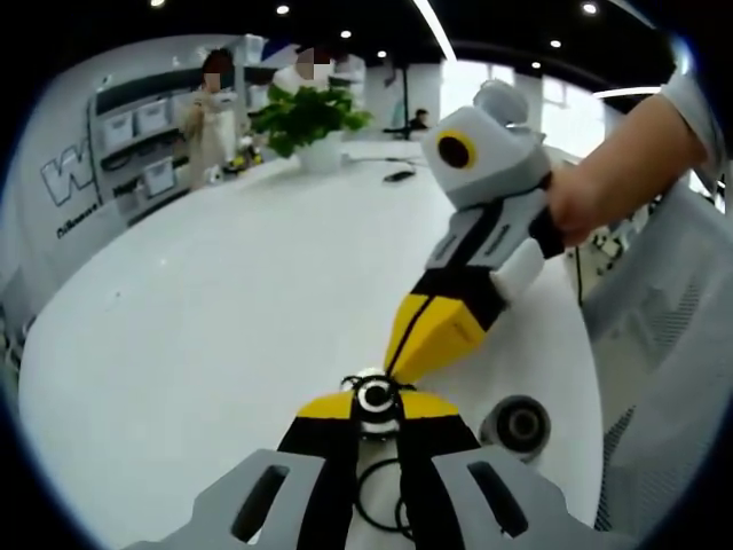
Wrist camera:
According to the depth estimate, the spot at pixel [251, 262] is eleven inches from the camera.
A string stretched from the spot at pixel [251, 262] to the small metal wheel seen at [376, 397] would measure nine inches.
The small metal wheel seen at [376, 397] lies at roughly five inches from the camera.
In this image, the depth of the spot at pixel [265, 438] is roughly four inches.
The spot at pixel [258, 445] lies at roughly four inches from the camera.
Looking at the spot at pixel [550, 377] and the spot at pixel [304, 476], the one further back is the spot at pixel [550, 377].
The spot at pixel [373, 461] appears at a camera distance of four inches.
